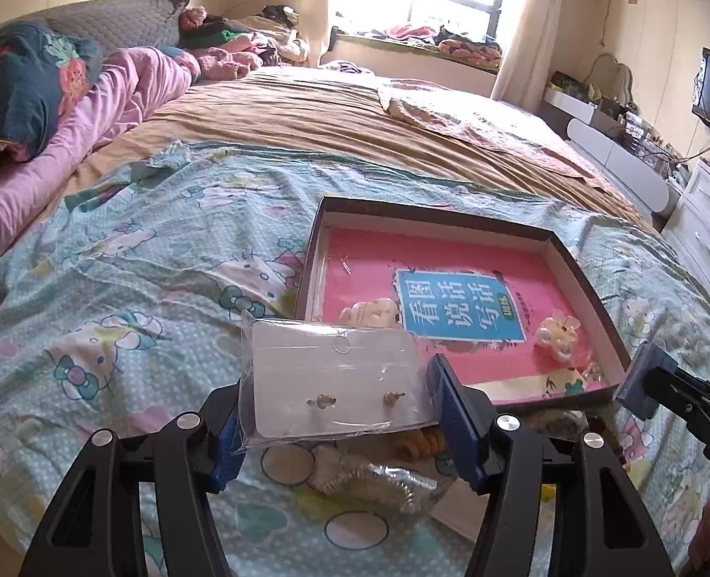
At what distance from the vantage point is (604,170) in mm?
1375

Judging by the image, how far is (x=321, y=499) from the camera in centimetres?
15.2

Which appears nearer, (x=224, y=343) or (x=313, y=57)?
(x=224, y=343)

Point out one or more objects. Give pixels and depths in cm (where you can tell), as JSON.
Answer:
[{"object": "clear-sleeved earring card", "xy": [332, 373]}, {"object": "bed", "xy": [134, 276], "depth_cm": 25.7}, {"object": "shallow dark box lid", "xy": [564, 268], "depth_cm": 32.5}, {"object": "pink book", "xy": [449, 271], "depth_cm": 31.4}, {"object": "pearly clip", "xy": [558, 335], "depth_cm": 23.9}]

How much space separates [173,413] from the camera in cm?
16.8

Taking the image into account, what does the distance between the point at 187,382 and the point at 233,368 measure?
0.035m

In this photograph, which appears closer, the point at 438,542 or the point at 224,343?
the point at 438,542

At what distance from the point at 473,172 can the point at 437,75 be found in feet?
7.829

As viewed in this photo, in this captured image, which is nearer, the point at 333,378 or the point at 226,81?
the point at 333,378

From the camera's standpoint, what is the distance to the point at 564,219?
45.8cm

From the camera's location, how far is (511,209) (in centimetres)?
45.3

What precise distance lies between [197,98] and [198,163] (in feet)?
2.075

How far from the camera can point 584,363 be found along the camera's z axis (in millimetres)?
247

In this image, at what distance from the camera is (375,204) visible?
1.083 ft

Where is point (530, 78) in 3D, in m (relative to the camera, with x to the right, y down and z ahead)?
(1.542, -1.812, 1.951)

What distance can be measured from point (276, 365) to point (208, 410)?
0.027 m

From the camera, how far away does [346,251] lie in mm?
318

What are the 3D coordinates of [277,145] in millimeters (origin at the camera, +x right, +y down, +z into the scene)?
(-142, -263, 522)
